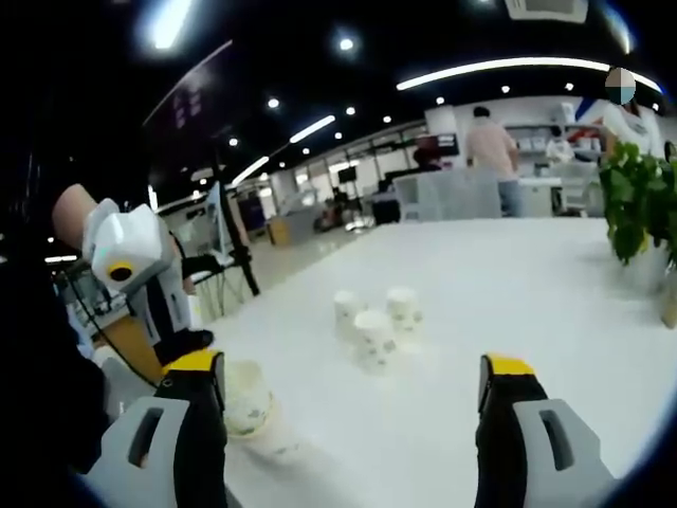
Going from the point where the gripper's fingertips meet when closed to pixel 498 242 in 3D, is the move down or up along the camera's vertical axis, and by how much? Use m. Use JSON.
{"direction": "up", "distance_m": 0.105}

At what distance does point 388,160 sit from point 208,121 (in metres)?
5.73

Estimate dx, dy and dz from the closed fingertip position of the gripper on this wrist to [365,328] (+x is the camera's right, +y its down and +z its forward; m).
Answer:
(0.008, 0.035, 0.150)

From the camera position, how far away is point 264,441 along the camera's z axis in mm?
199

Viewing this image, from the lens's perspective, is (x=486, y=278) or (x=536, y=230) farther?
(x=536, y=230)

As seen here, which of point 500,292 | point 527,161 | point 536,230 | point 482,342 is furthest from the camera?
point 527,161

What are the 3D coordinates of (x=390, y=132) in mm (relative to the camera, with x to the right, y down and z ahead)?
(1095, -3386, 5330)

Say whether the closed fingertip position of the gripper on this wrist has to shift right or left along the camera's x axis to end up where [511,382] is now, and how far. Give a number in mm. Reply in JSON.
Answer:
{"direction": "right", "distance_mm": 54}

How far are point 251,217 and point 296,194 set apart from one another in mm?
1368

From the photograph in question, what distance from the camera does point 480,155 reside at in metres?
1.72

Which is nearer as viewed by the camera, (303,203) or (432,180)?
(432,180)

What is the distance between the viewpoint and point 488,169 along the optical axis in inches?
34.62

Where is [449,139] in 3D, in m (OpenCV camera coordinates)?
(1.323, -1.595, 2.498)

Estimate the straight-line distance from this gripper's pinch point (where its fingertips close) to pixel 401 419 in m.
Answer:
0.16

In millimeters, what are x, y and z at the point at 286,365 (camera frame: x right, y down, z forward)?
(-112, 188, 350)

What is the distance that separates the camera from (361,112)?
168.96 inches

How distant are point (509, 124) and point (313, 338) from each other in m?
5.14

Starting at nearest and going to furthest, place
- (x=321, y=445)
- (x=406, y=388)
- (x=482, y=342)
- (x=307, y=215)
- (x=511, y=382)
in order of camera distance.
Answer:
(x=511, y=382)
(x=321, y=445)
(x=406, y=388)
(x=482, y=342)
(x=307, y=215)

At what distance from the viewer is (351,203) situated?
226.45 inches

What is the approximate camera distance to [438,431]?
0.18 meters

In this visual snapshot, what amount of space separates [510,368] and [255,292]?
883mm

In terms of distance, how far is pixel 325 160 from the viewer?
18.325ft

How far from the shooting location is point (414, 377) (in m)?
0.27

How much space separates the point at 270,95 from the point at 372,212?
10.299ft

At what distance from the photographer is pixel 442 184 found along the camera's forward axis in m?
1.04

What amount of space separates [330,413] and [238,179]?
244.65 inches

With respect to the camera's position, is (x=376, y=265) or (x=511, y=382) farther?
(x=376, y=265)
